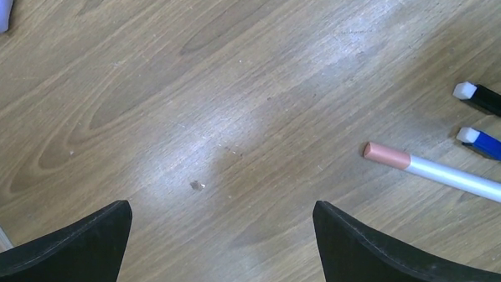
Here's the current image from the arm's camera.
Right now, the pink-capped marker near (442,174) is 0.18 meters from the gripper tips.
